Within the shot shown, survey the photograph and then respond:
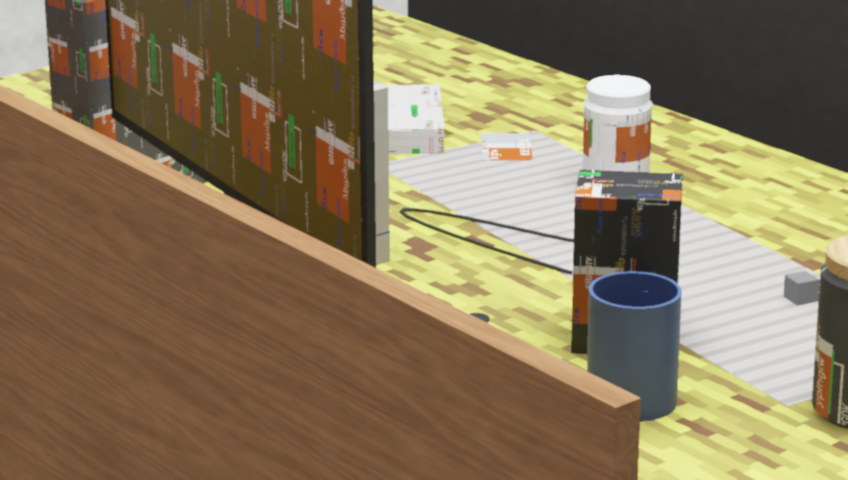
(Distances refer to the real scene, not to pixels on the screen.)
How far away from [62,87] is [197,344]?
671 mm

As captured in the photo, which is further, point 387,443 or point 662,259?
point 662,259

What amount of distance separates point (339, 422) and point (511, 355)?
208 millimetres

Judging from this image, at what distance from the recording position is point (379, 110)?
7.038ft

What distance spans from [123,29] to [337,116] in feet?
1.365

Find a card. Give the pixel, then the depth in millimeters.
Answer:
(506,147), 2502 millimeters

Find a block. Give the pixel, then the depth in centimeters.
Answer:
(801, 288), 210.3 centimeters

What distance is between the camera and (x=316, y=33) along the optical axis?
1858 mm

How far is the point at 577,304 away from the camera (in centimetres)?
199.7

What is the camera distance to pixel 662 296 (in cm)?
191.8

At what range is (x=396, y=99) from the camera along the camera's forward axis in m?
2.569

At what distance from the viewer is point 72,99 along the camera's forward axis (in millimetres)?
2282

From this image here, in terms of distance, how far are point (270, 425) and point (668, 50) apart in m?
1.231

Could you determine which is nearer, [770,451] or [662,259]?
[770,451]

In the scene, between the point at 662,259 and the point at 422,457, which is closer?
the point at 422,457

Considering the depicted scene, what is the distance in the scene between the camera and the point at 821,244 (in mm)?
2246

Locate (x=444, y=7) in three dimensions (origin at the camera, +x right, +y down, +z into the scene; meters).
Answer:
(0.027, -0.308, 3.060)

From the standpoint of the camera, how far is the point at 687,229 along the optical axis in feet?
7.489

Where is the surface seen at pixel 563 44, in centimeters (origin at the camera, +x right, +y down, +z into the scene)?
(17.4, -24.4, 289.0)
